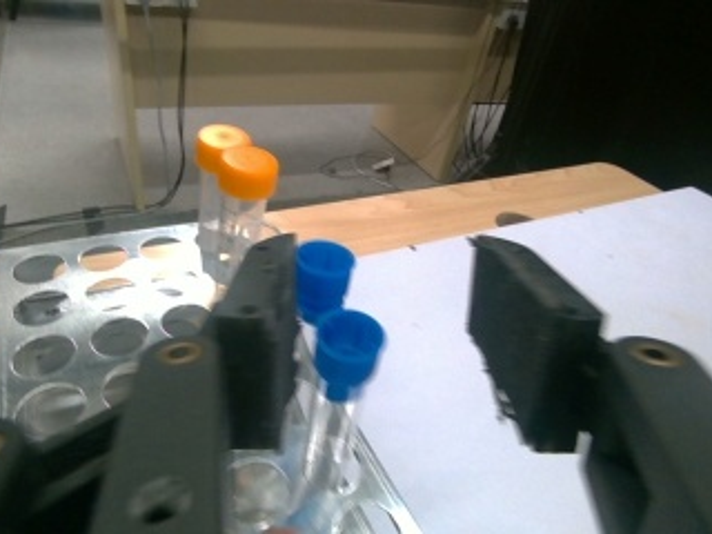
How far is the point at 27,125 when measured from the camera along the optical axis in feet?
6.007

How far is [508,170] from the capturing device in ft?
4.955

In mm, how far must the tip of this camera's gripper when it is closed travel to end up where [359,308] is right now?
196

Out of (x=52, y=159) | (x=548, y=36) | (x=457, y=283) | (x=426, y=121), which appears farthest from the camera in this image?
(x=426, y=121)

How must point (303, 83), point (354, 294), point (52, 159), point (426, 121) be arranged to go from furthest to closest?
point (426, 121) > point (52, 159) > point (303, 83) > point (354, 294)

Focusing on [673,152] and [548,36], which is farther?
[548,36]

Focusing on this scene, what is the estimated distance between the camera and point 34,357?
15.3cm

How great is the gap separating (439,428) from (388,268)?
0.130 metres

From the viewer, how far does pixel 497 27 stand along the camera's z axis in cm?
166.3

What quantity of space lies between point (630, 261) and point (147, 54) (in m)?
1.271

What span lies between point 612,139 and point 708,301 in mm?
1088

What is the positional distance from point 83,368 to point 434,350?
19.4cm

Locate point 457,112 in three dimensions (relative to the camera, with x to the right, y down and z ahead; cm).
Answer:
(37.8, -58.3, 182.9)

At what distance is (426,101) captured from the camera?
1761mm

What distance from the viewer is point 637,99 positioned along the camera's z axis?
1.243 m

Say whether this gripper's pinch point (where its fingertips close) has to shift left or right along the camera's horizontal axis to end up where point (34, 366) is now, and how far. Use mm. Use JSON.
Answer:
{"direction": "left", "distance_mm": 109}

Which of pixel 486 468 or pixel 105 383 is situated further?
pixel 486 468

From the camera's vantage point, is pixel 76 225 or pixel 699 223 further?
pixel 76 225

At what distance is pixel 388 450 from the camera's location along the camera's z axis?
0.231 m

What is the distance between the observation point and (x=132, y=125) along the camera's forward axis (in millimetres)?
1338

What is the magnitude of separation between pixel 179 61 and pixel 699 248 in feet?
4.176

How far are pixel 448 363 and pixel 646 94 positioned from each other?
1.250m

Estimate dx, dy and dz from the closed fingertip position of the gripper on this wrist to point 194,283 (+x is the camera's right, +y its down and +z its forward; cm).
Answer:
(-7.1, 0.0, 8.0)

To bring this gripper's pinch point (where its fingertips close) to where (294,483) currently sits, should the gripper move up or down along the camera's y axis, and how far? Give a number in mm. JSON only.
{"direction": "down", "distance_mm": 55}

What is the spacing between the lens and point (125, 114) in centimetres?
131.9

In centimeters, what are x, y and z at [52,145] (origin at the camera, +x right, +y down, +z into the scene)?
(-113.7, -45.4, 173.7)

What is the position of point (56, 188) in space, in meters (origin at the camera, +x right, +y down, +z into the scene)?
(-0.983, -0.260, 1.526)
